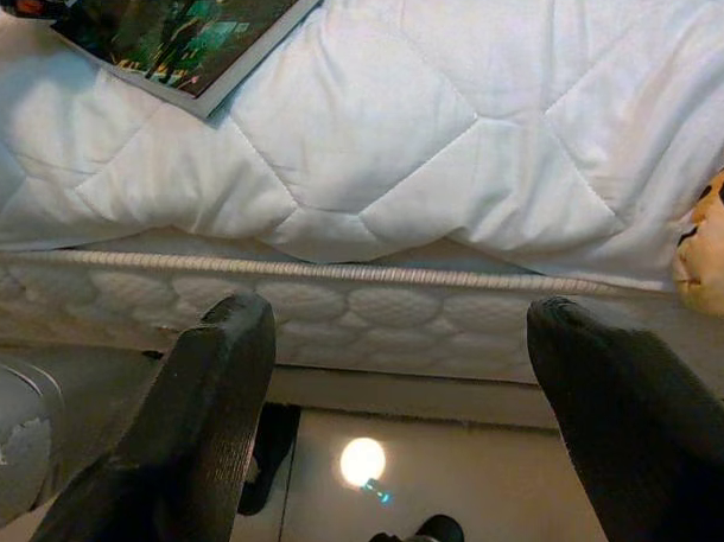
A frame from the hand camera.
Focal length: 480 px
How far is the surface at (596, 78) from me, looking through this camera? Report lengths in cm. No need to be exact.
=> 25 cm
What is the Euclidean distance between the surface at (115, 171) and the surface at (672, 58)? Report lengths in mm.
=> 322 mm
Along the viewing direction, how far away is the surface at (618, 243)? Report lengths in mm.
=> 269 mm
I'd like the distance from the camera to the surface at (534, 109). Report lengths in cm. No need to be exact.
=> 26 cm
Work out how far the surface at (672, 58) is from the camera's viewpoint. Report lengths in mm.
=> 247 mm
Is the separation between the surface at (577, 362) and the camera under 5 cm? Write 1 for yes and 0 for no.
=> 0
